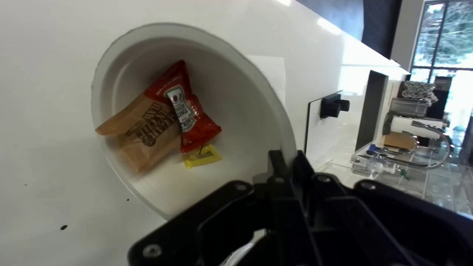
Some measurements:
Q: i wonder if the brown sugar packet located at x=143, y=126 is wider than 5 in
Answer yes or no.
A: no
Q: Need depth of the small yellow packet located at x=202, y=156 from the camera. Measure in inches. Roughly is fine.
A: 9 in
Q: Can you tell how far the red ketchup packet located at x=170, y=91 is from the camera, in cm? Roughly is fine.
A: 20 cm
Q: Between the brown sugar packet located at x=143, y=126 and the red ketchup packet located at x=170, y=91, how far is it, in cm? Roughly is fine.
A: 4 cm
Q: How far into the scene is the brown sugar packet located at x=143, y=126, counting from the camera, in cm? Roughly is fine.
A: 22 cm
